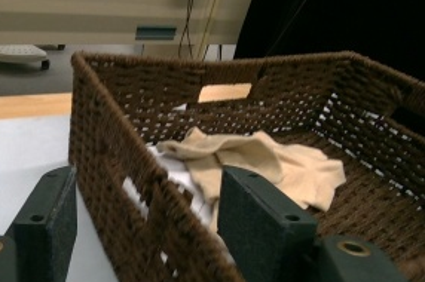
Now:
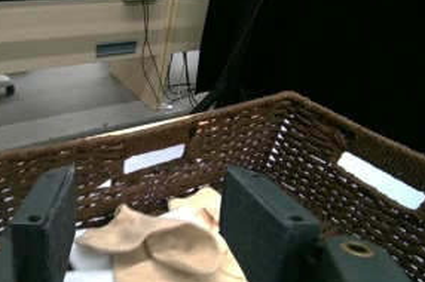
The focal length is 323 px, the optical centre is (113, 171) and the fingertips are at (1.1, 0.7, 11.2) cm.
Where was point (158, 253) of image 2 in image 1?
[228, 163]
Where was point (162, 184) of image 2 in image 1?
[227, 119]
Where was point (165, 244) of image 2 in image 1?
[234, 158]
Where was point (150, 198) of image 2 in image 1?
[214, 131]
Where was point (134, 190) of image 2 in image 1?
[204, 118]
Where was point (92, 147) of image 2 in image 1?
[181, 67]
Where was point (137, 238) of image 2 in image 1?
[214, 145]
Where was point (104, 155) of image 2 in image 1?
[188, 77]
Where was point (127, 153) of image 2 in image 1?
[205, 80]
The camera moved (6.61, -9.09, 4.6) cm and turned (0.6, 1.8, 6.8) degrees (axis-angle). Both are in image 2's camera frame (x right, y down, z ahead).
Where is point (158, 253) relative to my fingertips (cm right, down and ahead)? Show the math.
Match in image 1: (228, 163)
Lens distortion: small
With the camera's turn undone = (228, 163) rotated by (-0.6, -1.8, -6.8) degrees = (215, 154)
Parallax in y = 154 − 253 = -99 px
Pixels from centre = 154 − 171 = -17 px
Depth = (focal length × move down − pixels from centre × move ahead) / parallax = (323 × (-9.09) − (-17) × 4.6) / (-99) = (-2936.07 − (-78.2)) / (-99) = -2857.87 / (-99) = 28.9 cm
Right of the camera = (x − centre x) × depth / focal length = (158 − 113) × 28.9 / 323 = 4.0 cm
Down from the camera = (y − centre y) × depth / focal length = (253 − 171) × 28.9 / 323 = 7.3 cm
From the fingertips = (right, down, depth) − fingertips = (4.0, 7.3, 28.9) − (1.1, 0.7, 11.2) = (2.9, 6.6, 17.7) cm
Between the fingers? no
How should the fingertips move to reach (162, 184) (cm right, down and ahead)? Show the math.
Match in image 1: (227, 119)
Lens distortion: small
With the camera's turn undone = (227, 119) rotated by (-0.6, -1.8, -6.8) degrees = (209, 111)
Parallax in y = 111 − 184 = -73 px
Pixels from centre = 111 − 171 = -60 px
Depth = (focal length × move down − pixels from centre × move ahead) / parallax = (323 × (-9.09) − (-60) × 4.6) / (-73) = (-2936.07 − (-276)) / (-73) = -2660.07 / (-73) = 36.4 cm
Right of the camera = (x − centre x) × depth / focal length = (162 − 113) × 36.4 / 323 = 5.5 cm
Down from the camera = (y − centre y) × depth / focal length = (184 − 171) × 36.4 / 323 = 1.5 cm
From the fingertips = (right, down, depth) − fingertips = (5.5, 1.5, 36.4) − (1.1, 0.7, 11.2) = (4.4, 0.8, 25.2) cm
Between the fingers? no
